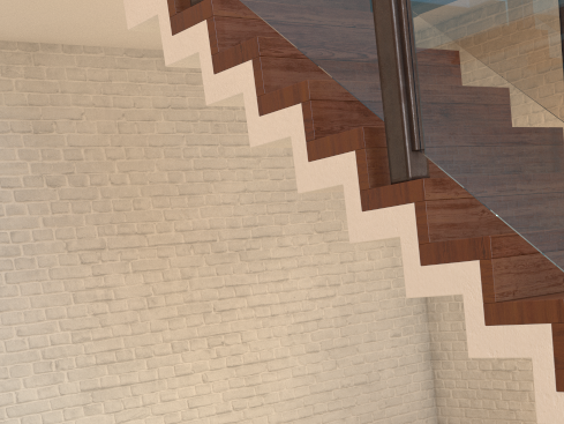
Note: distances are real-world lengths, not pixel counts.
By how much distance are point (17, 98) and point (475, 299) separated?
12.8ft

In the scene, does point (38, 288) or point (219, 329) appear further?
point (219, 329)

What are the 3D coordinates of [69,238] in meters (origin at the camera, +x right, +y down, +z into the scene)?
(-1.24, 0.17, 6.22)

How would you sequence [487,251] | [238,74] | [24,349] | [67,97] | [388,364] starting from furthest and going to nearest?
[388,364] → [67,97] → [24,349] → [238,74] → [487,251]

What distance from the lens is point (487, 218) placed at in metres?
3.26

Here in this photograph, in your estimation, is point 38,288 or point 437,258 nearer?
point 437,258

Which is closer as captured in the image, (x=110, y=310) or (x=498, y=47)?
(x=498, y=47)

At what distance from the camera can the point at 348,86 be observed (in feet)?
11.3

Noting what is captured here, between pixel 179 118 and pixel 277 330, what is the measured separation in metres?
1.49

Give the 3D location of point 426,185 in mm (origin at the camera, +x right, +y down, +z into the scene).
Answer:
(434, -80, 3121)

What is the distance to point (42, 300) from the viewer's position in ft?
19.9

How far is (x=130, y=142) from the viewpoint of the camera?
257 inches

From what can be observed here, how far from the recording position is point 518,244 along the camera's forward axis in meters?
2.97

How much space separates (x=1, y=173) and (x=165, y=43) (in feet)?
7.09

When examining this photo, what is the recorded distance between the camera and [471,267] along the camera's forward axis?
2965 mm

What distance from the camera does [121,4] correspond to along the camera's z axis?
5643mm

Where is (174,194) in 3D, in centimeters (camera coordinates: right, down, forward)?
(-66, -9, 667)

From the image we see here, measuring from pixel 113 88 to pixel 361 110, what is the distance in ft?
10.3

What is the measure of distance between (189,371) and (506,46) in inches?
162

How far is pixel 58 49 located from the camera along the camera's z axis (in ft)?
20.9

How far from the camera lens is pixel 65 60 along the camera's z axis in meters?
6.37

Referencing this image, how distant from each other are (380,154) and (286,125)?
428mm

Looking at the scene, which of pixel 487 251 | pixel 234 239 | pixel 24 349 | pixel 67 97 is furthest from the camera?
pixel 234 239
